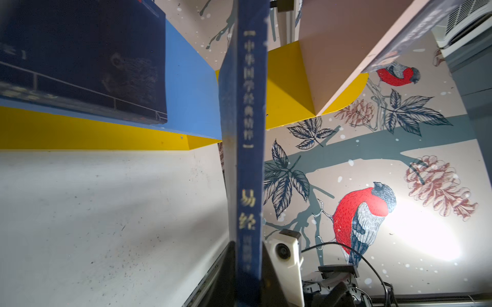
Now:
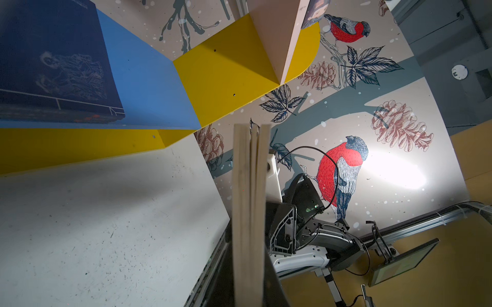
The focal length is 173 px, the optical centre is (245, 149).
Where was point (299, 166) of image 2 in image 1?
[316, 199]
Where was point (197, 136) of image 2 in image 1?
[219, 146]
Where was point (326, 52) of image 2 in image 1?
[367, 90]
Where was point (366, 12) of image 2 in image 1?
[419, 59]
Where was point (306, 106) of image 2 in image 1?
[336, 140]
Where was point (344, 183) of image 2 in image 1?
[363, 231]
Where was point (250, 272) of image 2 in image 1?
moved
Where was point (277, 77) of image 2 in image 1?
[315, 108]
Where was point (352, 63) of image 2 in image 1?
[394, 107]
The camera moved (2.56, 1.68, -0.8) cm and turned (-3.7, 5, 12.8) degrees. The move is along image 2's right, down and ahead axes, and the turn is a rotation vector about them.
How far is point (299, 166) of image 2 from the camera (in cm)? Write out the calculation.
Same point in image 1: (316, 199)
Lens distortion: small
With the camera's turn undone = (316, 199) rotated by (3.7, -5, -12.8) degrees = (306, 171)
Disparity in x = 306 - 299 = 7 px, too small to triangulate
Estimated depth ~ 77.7 cm
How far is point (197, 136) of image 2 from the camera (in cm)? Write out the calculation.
Same point in image 1: (219, 146)
Lens distortion: small
With the camera's turn undone = (219, 146) rotated by (3.7, -5, -12.8) degrees = (202, 142)
Disparity in y = 142 - 136 = 6 px, too small to triangulate
Estimated depth ~ 87.0 cm
